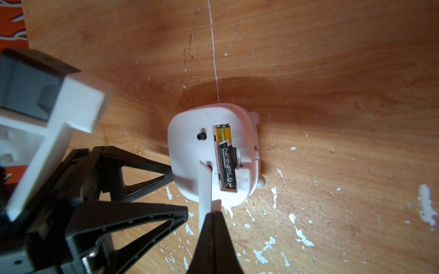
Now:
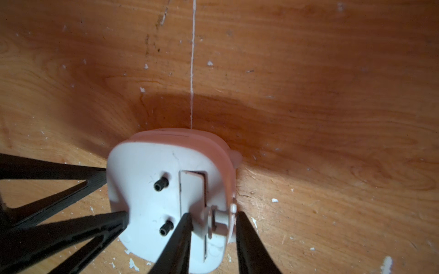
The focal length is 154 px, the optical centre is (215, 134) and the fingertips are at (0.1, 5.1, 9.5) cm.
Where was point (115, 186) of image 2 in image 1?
[173, 147]
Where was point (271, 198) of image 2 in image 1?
[290, 147]
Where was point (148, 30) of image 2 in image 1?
[184, 46]
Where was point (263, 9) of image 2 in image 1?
[256, 6]
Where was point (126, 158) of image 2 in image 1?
[178, 125]
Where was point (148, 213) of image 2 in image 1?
[195, 161]
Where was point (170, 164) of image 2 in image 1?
[206, 121]
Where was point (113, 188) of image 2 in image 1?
[172, 149]
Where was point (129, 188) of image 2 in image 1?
[182, 147]
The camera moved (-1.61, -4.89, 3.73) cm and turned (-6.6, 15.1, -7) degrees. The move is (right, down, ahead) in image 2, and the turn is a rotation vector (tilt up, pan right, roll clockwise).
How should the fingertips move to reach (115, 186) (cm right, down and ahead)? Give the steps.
In image 1: (173, 147)
Lens distortion: small
Without the rotation = (173, 147) rotated by (6.6, -15.1, 7) degrees = (125, 121)
Shift in y = 121 − 186 = -65 px
Pixels from centre = 121 − 134 = -13 px
Depth = (focal length × move down − pixels from centre × move ahead) / shift = (154 × (-4.89) − (-13) × 3.73) / (-65) = (-753.06 − (-48.49)) / (-65) = -704.57 / (-65) = 10.8 cm
Right of the camera = (x − centre x) × depth / focal length = (115 − 215) × 10.8 / 154 = -7.0 cm
Down from the camera = (y − centre y) × depth / focal length = (186 − 134) × 10.8 / 154 = 3.6 cm
From the fingertips = (right, down, depth) − fingertips = (-7.0, 3.6, 10.8) − (0.1, 5.1, 9.5) = (-7.1, -1.5, 1.3) cm
Is that point where the fingertips would close? no
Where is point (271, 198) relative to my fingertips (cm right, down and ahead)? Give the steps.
In image 1: (290, 147)
Lens distortion: small
Without the rotation = (290, 147) rotated by (6.6, -15.1, 7) degrees = (243, 135)
Shift in y = 135 − 198 = -63 px
Pixels from centre = 135 − 134 = 1 px
Depth = (focal length × move down − pixels from centre × move ahead) / shift = (154 × (-4.89) − 1 × 3.73) / (-63) = (-753.06 − 3.73) / (-63) = -756.79 / (-63) = 12.0 cm
Right of the camera ≈ 4.4 cm
Down from the camera ≈ 4.7 cm
From the fingertips = (right, down, depth) − fingertips = (4.4, 4.7, 12.0) − (0.1, 5.1, 9.5) = (4.3, -0.4, 2.5) cm
Is that point where the fingertips would close? no
